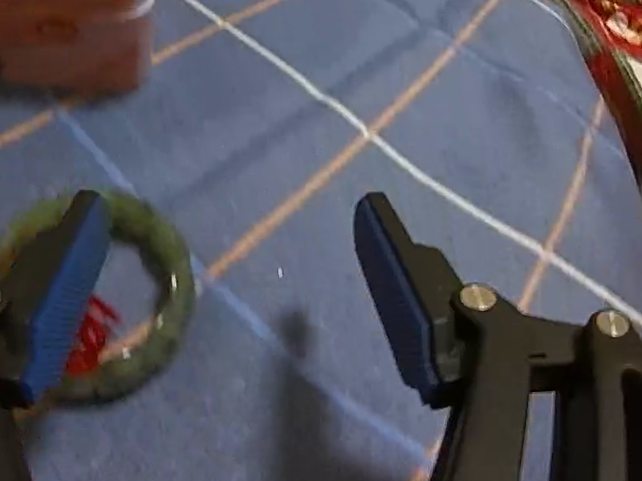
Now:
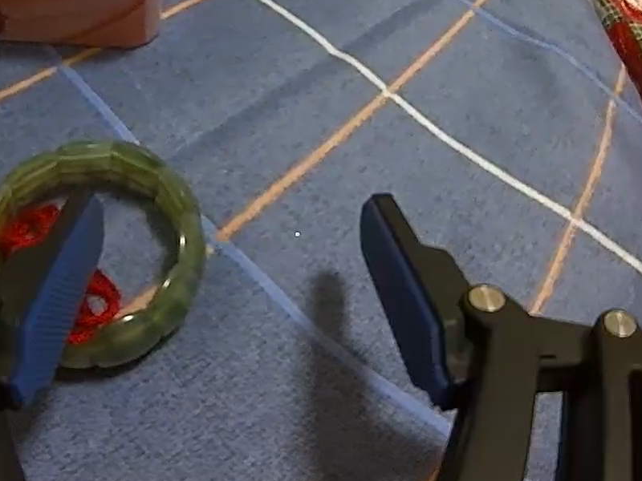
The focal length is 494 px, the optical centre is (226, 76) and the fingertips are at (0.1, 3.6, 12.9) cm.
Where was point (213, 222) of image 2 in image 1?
[202, 262]
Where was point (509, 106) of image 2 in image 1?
[486, 143]
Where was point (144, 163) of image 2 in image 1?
[138, 208]
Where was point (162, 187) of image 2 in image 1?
[154, 231]
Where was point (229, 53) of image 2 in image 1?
[217, 97]
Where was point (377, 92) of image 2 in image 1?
[358, 134]
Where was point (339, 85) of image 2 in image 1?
[322, 127]
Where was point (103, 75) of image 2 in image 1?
[97, 121]
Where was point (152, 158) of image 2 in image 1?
[145, 203]
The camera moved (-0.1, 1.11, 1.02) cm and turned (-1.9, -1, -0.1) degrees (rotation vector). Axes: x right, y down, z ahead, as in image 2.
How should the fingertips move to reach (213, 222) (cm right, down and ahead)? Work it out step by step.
In image 1: (202, 262)
Lens distortion: too large to triangulate
Depth by eye ~ 14.1 cm
Right of the camera = (x - centre x) * depth / focal length = (213 - 226) * 14.1 / 494 = -0.4 cm
Down from the camera = (y - centre y) * depth / focal length = (222 - 76) * 14.1 / 494 = 4.2 cm
Offset = (right, down, depth) - fingertips = (-0.4, 4.2, 14.1) - (0.1, 3.6, 12.9) = (-0.5, 0.6, 1.2) cm
If I closed now, would that point be between the fingertips? maybe
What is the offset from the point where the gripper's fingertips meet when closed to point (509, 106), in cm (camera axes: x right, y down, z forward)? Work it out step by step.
In image 1: (486, 143)
Lens distortion: too large to triangulate
Depth by eye ~ 18.4 cm
Right of the camera ~ 12.0 cm
Down from the camera ~ 1.3 cm
Offset = (right, down, depth) - fingertips = (12.0, 1.3, 18.4) - (0.1, 3.6, 12.9) = (11.9, -2.3, 5.5) cm
If I closed now, would that point be between the fingertips? no
